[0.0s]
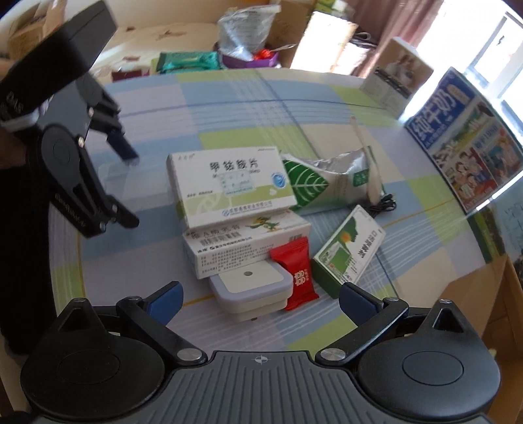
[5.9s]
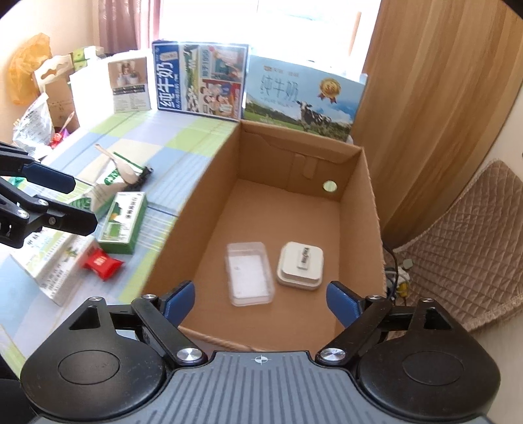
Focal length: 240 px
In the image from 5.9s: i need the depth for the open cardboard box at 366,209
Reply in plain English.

The open cardboard box at 366,209 sits about 30.7 cm away.

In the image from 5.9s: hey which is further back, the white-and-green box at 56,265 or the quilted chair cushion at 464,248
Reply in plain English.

the quilted chair cushion

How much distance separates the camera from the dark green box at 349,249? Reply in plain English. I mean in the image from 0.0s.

I'd say 25.6 cm.

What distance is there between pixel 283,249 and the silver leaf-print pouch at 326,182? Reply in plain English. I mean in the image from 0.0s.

About 10.7 cm apart.

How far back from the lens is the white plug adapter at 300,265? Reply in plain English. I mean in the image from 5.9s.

It's 33.2 cm away.

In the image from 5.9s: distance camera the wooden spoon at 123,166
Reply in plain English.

Around 41.9 cm.

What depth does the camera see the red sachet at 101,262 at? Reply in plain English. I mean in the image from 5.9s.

Approximately 30.4 cm.

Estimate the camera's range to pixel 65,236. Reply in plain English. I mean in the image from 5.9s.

The camera is 29.4 cm from pixel 65,236.

